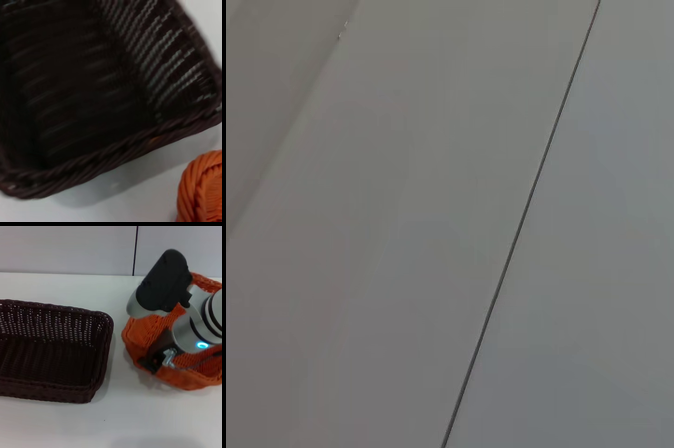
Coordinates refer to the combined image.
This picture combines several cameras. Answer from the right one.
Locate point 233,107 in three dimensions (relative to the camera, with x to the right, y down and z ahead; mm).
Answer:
(-341, -184, 917)

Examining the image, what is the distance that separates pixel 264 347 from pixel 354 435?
16.5 cm

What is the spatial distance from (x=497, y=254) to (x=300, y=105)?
0.418 m

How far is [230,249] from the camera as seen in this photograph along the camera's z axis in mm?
769

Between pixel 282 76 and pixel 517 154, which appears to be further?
pixel 282 76

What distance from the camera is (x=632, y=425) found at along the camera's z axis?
50.0 centimetres

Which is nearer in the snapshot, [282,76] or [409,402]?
[409,402]

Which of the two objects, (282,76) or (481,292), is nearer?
(481,292)

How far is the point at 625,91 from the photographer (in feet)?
2.175

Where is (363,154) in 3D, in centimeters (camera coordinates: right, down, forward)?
(-11.5, -9.3, 76.0)

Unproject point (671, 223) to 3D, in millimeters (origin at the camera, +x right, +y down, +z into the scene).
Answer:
(223, 0, 571)

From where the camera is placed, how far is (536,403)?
535 millimetres

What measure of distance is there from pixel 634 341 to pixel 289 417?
14.50 inches

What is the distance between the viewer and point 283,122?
85.4cm

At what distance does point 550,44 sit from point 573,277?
1.072 feet

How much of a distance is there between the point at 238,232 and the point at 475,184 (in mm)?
338

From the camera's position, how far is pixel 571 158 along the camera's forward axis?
64.4 centimetres

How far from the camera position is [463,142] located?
709 mm

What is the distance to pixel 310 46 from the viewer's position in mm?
917

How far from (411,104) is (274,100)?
24.8cm

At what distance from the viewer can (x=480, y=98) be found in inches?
28.87
